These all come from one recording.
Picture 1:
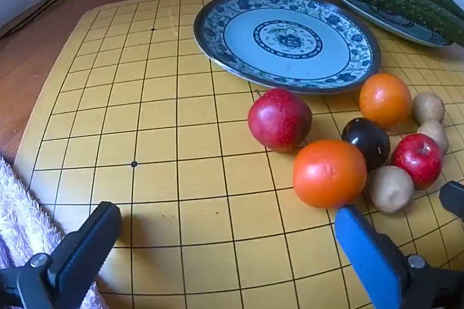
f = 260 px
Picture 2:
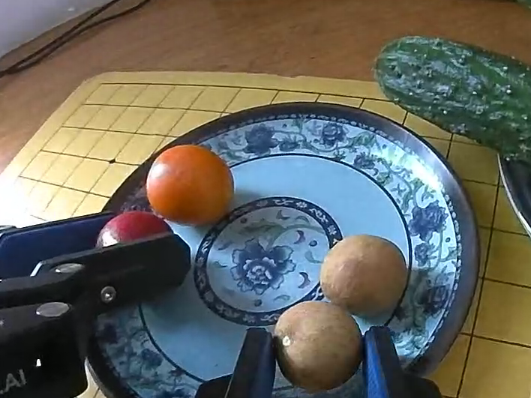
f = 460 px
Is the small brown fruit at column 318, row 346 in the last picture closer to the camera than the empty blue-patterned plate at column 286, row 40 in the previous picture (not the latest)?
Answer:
yes
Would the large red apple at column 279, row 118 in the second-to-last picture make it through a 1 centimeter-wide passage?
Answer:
no
